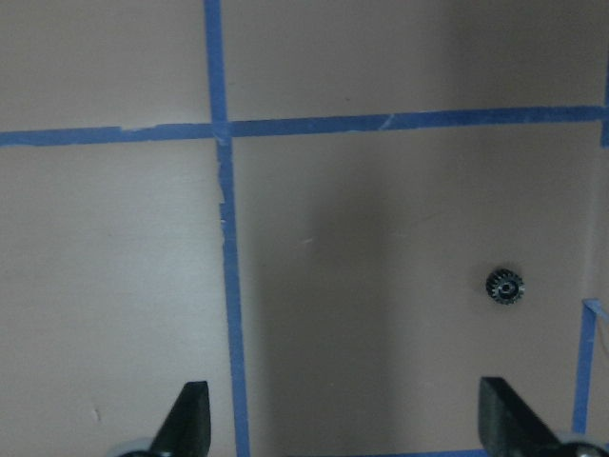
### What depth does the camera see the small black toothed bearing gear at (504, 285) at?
That's 29.2 cm.

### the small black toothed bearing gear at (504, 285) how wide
I'd put it at 2.4 cm.

